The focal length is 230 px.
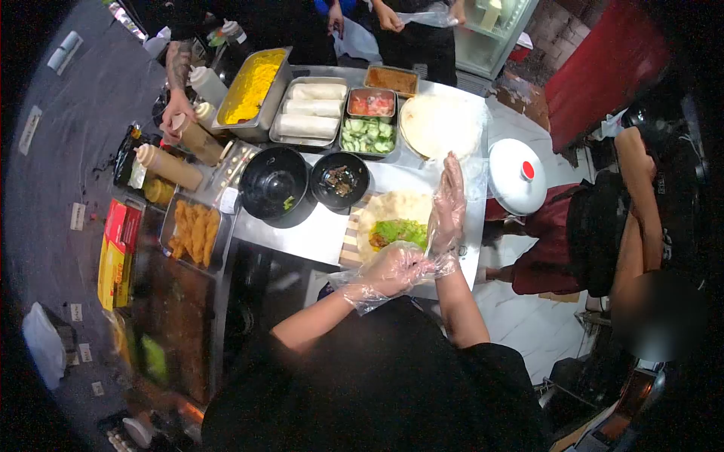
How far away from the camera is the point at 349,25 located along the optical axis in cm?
71.7

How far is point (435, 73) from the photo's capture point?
0.903 metres

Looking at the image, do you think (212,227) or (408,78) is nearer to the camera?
(212,227)

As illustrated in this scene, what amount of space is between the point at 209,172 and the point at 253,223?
283 mm

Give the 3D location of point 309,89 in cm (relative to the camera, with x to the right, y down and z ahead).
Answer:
(-14.7, -38.6, 61.7)

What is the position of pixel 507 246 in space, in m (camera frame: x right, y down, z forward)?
(0.969, 0.194, 1.269)

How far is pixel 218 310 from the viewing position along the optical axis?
569mm

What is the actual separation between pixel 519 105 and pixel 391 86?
5.550ft

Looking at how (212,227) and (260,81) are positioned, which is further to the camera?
(260,81)

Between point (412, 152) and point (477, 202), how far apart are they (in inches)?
9.11

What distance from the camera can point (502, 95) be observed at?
1541mm

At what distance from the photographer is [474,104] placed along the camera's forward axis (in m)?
0.623

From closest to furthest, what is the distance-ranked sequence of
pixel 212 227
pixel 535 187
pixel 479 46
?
1. pixel 212 227
2. pixel 535 187
3. pixel 479 46

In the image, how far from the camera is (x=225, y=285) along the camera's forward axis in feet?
1.946

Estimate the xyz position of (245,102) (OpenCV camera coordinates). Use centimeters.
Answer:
(-36.0, -36.8, 61.1)

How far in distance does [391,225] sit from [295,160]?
311mm

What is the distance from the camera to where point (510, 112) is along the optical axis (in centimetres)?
153.2

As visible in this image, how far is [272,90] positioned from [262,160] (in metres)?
0.202

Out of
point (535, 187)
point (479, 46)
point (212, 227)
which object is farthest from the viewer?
point (479, 46)

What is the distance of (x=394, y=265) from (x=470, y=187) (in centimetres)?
40.4

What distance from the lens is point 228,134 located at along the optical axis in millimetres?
584

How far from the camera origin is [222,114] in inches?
21.39
